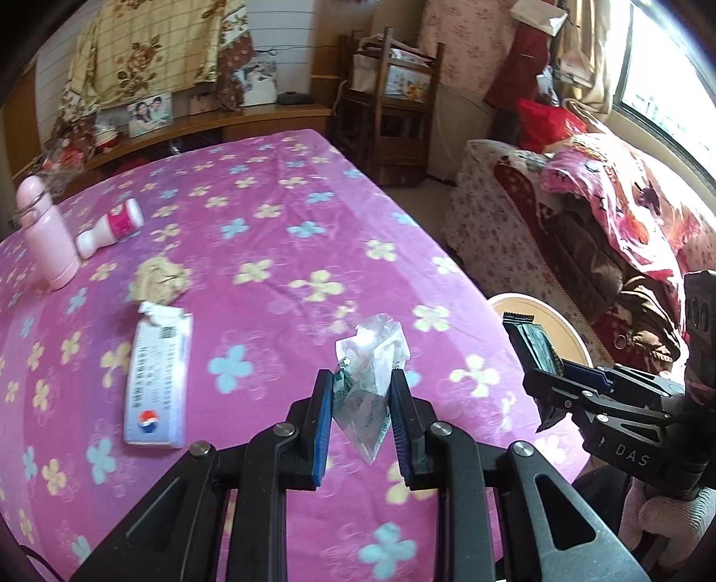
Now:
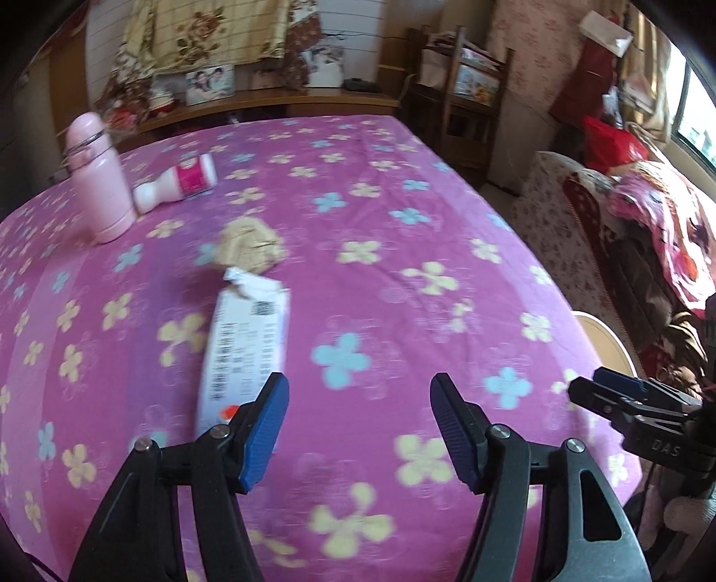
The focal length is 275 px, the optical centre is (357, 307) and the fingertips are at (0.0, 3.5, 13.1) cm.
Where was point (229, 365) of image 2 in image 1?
[143, 380]
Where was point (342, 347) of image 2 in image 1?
[231, 358]
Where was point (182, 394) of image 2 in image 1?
[118, 407]
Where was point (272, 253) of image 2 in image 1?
[175, 285]
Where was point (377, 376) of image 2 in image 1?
[259, 380]
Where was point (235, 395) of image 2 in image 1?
[148, 403]
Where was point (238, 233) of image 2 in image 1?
[148, 272]
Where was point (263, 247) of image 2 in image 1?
[168, 281]
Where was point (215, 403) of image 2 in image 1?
[135, 410]
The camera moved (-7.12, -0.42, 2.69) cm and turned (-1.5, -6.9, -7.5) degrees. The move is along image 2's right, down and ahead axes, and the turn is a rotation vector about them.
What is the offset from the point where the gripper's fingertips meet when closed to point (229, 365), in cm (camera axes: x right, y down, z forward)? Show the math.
Match in image 1: (143, 380)
Lens distortion: too large to triangulate
Estimated depth: about 15.1 cm
Right of the camera: about -7.8 cm
Down from the camera: about 3.5 cm
From the fingertips = (right, down, depth) - fingertips = (-7.8, 3.5, 15.1) - (0.0, 3.5, 13.1) = (-7.8, 0.0, 2.0) cm
Between the fingers? no
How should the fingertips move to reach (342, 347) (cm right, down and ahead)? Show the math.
Match in image 1: (231, 358)
Lens distortion: too large to triangulate
Estimated depth: about 19.1 cm
Right of the camera = (x - centre x) * depth / focal length = (342 - 357) * 19.1 / 275 = -1.0 cm
Down from the camera = (y - centre y) * depth / focal length = (347 - 307) * 19.1 / 275 = 2.8 cm
From the fingertips = (right, down, depth) - fingertips = (-1.0, 2.8, 19.1) - (0.0, 3.5, 13.1) = (-1.0, -0.7, 6.0) cm
Between the fingers? no
